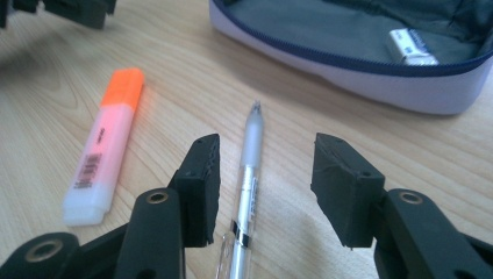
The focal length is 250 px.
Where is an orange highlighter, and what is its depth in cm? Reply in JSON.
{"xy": [90, 194], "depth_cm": 13.9}
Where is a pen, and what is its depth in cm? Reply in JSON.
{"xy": [236, 238], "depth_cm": 12.0}
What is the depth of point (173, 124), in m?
0.18
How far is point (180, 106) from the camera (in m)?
0.19
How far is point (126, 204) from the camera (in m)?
0.15
